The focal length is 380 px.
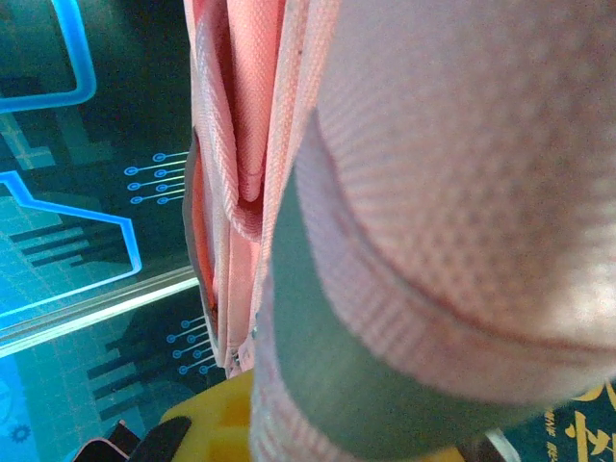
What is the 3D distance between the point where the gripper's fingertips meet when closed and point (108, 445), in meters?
0.094

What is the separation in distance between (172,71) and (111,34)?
2.85 inches

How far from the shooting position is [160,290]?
844mm

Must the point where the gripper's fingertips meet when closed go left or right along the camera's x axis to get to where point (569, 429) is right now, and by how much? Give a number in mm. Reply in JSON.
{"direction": "right", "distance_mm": 121}

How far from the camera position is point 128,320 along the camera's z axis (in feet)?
2.698

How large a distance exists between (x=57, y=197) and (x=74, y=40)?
0.236 meters

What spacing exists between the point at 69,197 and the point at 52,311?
37.6 centimetres

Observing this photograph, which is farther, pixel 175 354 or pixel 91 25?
pixel 175 354

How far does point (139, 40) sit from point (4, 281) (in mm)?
479

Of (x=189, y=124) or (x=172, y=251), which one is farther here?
(x=172, y=251)

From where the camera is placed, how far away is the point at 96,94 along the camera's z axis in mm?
391

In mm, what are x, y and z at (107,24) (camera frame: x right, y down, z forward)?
(-182, -189, 335)

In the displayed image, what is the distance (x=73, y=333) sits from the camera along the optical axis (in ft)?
2.556

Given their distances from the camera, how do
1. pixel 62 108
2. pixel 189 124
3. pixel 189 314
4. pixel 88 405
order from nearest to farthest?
pixel 62 108, pixel 189 124, pixel 88 405, pixel 189 314

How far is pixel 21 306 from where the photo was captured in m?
0.685

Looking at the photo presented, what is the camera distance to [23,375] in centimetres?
72.4

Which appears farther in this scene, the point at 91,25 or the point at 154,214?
the point at 154,214

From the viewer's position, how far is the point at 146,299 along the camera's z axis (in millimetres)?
833

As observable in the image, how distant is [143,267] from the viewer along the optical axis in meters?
0.781

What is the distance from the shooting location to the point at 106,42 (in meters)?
0.348

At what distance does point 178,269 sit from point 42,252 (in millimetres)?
316

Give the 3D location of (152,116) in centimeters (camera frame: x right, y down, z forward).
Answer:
(-18.8, -14.2, 44.9)

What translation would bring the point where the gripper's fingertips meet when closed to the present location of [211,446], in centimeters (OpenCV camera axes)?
(-1.6, -0.2, -3.6)

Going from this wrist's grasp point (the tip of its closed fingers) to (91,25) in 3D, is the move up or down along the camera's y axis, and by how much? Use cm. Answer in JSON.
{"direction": "up", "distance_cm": 22.0}

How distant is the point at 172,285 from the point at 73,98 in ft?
1.785

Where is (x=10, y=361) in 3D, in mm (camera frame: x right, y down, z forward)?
(-584, 247, 727)

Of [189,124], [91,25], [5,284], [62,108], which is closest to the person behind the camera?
[91,25]
